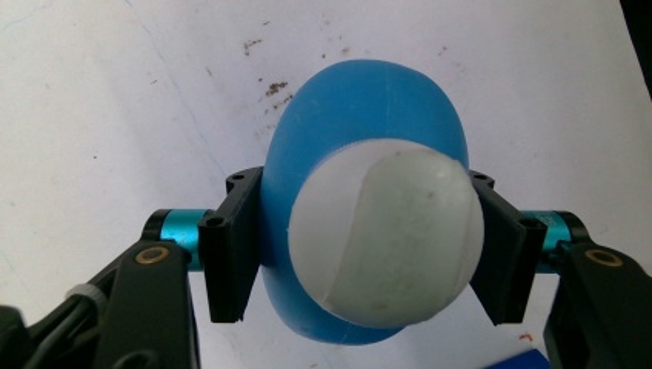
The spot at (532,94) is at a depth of 228 mm.
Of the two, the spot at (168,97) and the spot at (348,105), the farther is the spot at (168,97).
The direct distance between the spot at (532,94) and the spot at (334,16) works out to 145 mm.
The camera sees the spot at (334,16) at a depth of 218 mm.
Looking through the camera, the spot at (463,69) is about 224 mm away.
